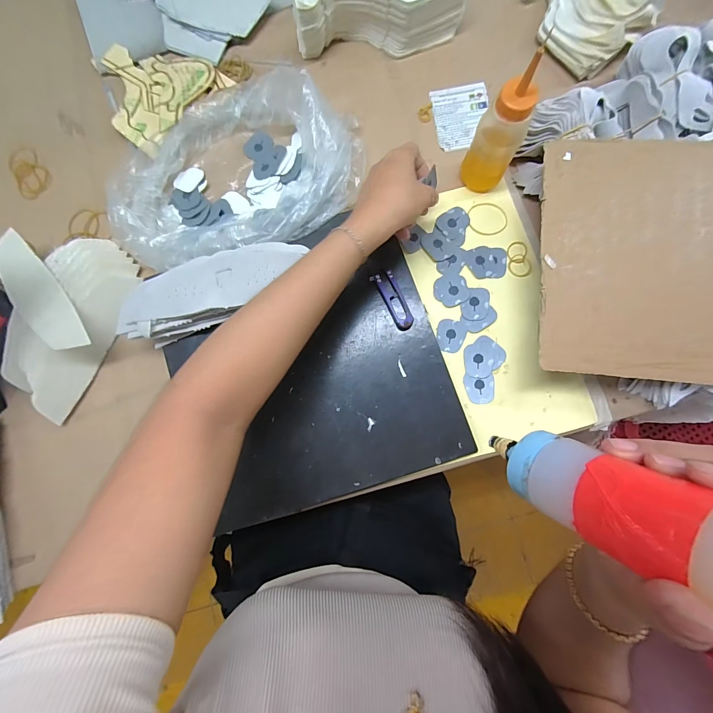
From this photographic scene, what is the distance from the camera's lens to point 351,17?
426 millimetres

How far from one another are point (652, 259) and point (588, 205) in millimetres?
80

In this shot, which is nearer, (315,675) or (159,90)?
(315,675)

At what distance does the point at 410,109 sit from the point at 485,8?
185 millimetres

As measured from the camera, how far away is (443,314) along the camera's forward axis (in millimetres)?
390

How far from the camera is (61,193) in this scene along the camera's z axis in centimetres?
44.4

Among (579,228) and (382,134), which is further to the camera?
(382,134)

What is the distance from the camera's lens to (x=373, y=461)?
13.76 inches

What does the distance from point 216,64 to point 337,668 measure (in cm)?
67.1

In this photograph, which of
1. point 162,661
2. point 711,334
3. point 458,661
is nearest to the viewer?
point 162,661

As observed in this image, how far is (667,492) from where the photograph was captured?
0.139 m

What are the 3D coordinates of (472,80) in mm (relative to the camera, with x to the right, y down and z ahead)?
(153, -365, 435)

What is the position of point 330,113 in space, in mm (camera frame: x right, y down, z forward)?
(-30, -283, 383)

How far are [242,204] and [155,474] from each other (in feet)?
1.153

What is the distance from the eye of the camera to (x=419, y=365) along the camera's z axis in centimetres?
36.0

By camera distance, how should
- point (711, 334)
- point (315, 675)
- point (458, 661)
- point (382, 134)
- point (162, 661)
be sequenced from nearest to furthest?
point (162, 661) < point (315, 675) < point (458, 661) < point (711, 334) < point (382, 134)

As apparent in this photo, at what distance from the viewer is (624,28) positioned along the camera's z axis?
385 mm

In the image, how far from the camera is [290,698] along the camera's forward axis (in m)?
0.177

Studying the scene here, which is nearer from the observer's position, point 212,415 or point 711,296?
point 212,415

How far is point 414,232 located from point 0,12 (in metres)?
0.698

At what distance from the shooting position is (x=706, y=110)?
1.174 feet

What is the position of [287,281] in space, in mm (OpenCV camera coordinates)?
(-56, -61, 267)

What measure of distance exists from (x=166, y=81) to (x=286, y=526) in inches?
25.08
